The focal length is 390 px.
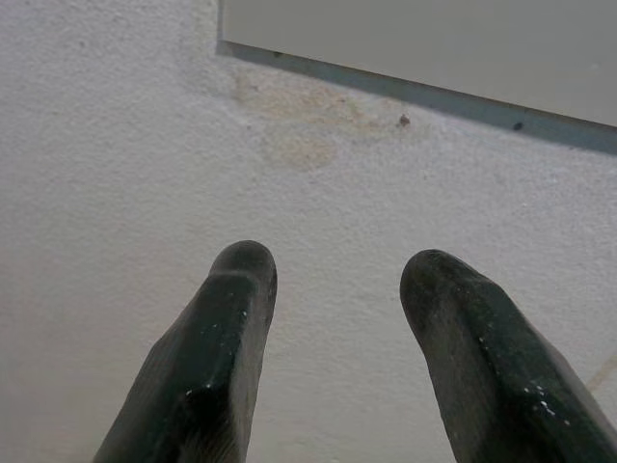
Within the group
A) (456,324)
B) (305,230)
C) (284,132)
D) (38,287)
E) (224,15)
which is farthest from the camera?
(38,287)

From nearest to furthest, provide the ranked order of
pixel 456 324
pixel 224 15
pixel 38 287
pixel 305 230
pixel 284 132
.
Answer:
pixel 456 324, pixel 224 15, pixel 284 132, pixel 305 230, pixel 38 287

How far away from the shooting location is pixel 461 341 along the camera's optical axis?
0.070 meters

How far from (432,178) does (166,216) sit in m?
0.151

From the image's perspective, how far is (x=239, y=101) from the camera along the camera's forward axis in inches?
7.54

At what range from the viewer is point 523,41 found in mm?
162

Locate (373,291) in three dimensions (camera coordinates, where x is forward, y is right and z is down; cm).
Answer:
(24.2, 3.8, 3.8)

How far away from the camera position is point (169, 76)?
0.189 m

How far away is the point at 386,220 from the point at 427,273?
0.126 meters

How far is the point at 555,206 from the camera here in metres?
0.200

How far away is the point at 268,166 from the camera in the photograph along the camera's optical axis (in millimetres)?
207

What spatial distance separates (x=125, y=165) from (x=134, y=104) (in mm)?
35

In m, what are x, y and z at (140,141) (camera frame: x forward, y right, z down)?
(0.208, -0.091, -0.047)

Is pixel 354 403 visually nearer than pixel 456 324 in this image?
No

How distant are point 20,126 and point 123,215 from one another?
0.225 feet

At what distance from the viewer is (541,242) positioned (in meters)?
0.212

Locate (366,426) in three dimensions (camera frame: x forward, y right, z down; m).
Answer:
(0.313, 0.044, 0.157)

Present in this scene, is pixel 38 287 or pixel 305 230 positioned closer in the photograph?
pixel 305 230

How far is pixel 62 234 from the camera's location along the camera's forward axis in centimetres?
24.5

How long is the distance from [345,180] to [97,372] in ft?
0.848

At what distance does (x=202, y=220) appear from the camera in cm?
22.9

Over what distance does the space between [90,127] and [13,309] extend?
16.8 cm

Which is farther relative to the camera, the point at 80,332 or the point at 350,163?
the point at 80,332
